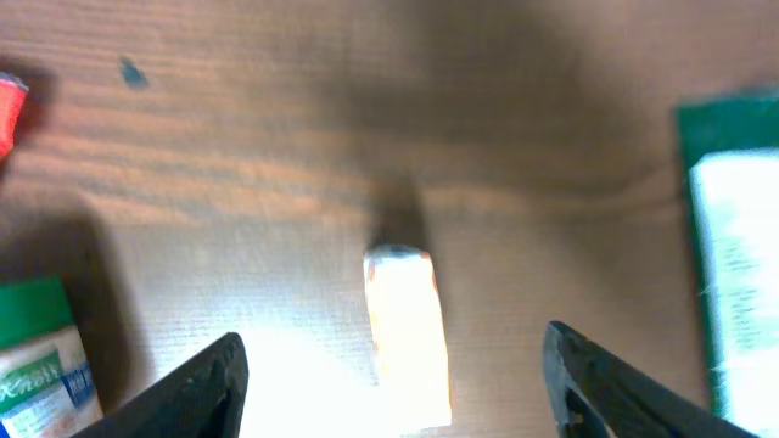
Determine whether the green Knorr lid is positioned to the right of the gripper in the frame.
no
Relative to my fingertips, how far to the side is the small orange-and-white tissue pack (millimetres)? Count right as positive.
7
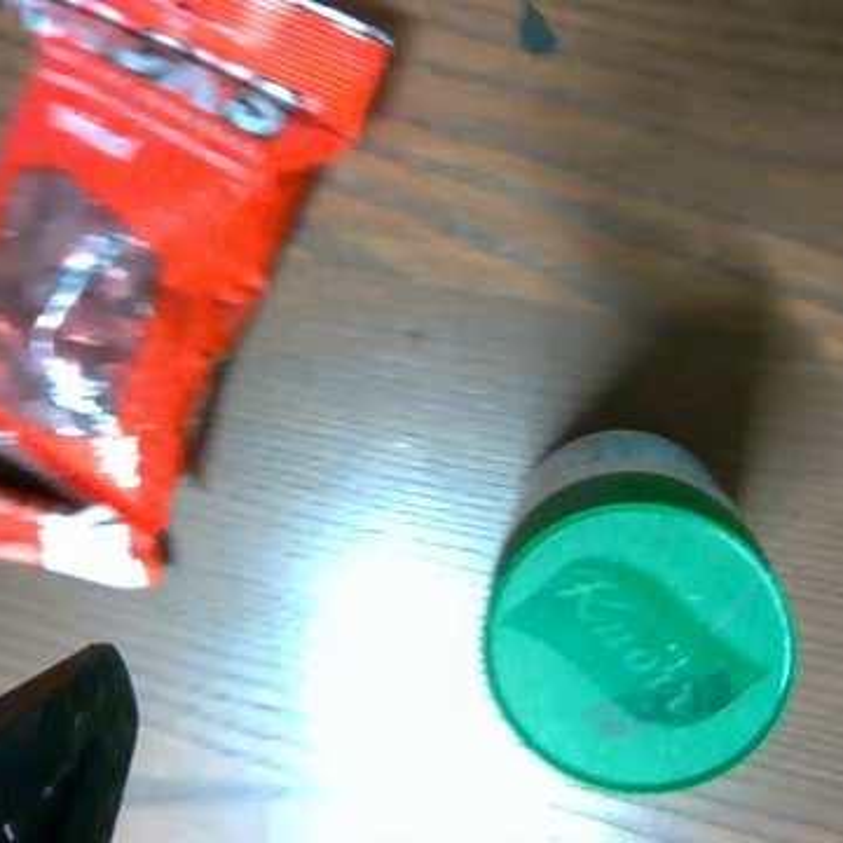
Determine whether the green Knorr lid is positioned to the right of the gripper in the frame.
yes
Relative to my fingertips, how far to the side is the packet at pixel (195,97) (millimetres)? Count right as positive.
-83
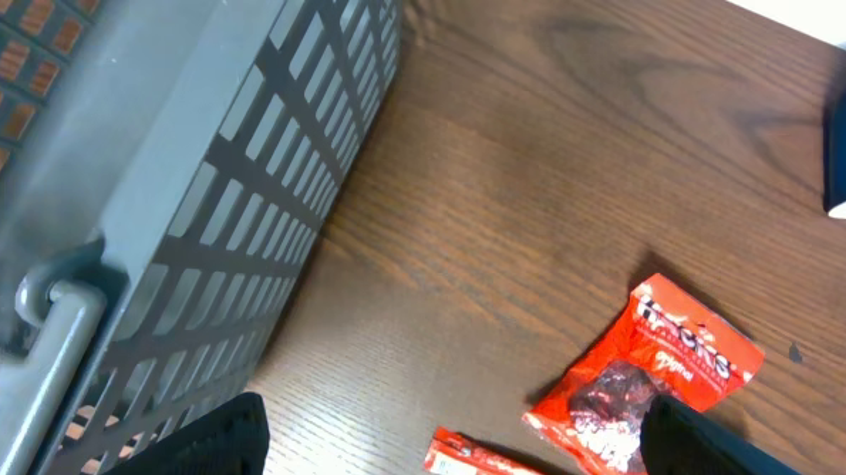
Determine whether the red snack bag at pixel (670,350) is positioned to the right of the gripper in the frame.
yes
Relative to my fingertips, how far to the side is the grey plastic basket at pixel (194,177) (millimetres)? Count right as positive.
-66
